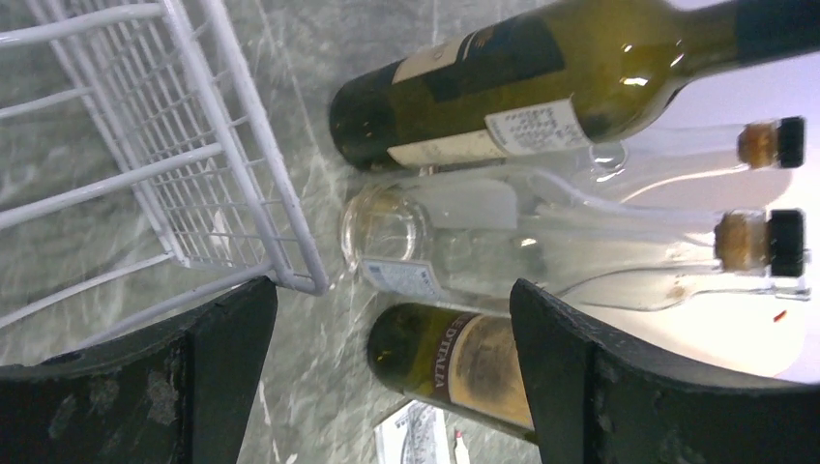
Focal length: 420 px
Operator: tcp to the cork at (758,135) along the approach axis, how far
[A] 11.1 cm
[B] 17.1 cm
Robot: [A]
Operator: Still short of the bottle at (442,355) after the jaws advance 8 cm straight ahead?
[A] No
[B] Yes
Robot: [A]
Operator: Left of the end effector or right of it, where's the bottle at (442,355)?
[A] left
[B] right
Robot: [B]
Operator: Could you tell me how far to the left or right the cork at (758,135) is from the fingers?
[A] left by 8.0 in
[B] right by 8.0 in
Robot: [B]
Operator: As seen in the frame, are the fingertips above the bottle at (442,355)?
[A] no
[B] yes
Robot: [B]
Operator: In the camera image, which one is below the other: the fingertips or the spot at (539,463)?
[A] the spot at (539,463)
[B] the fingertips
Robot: [A]
